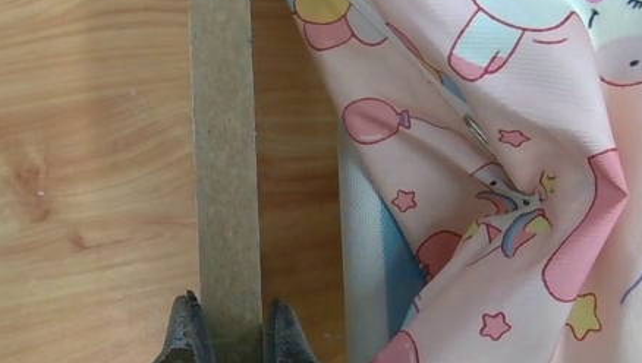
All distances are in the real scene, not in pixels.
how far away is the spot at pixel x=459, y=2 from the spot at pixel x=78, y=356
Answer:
About 0.217 m.
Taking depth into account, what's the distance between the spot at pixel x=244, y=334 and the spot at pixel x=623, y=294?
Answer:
About 0.076 m.
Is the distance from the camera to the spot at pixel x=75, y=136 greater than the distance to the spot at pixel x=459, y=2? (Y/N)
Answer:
Y.
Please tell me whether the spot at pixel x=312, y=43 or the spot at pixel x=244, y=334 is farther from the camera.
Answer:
The spot at pixel x=312, y=43.
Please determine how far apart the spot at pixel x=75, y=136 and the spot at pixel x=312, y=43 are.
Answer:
About 0.148 m.
